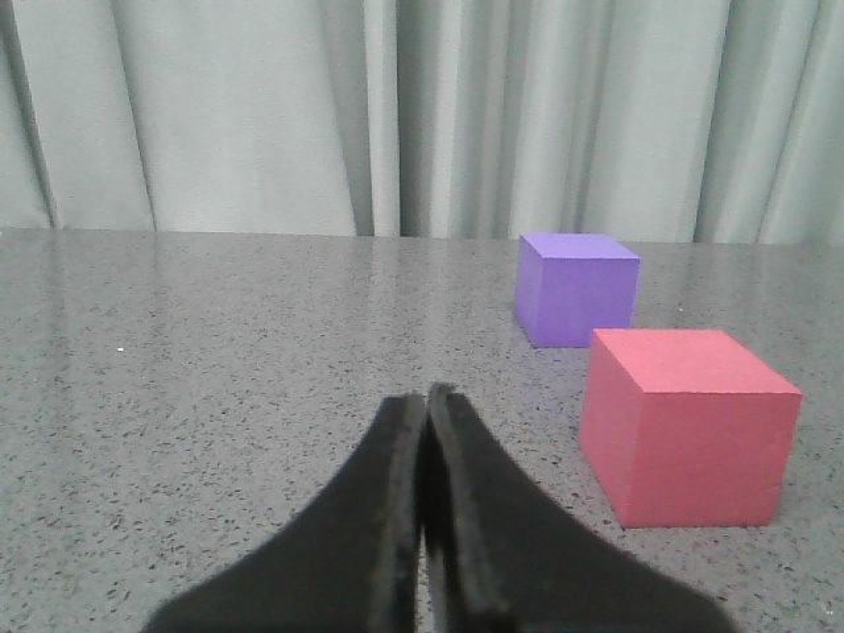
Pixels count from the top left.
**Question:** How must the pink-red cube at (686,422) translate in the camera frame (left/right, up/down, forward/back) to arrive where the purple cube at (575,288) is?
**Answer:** 2 millimetres left, 49 millimetres up and 160 millimetres forward

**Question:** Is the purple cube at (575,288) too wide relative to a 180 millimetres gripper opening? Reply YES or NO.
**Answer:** NO

